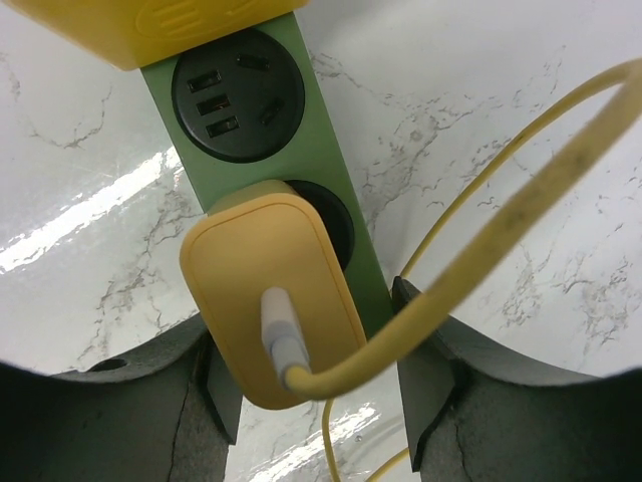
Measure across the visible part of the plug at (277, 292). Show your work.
Physical size ≈ 3.3 cm
Edge pixels: (208, 325), (339, 263)
Size in pixels = sqrt((339 - 208)^2 + (325 - 263)^2) = 145 px
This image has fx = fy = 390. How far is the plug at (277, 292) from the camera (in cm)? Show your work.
Depth = focal length * physical size / size in pixels = 390 * 3.3 / 145 = 8.9 cm
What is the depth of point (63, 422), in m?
0.047
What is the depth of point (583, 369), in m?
0.188
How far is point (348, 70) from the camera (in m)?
0.142
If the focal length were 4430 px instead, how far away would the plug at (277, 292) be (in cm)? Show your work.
Depth = focal length * physical size / size in pixels = 4430 * 3.3 / 145 = 100.8 cm
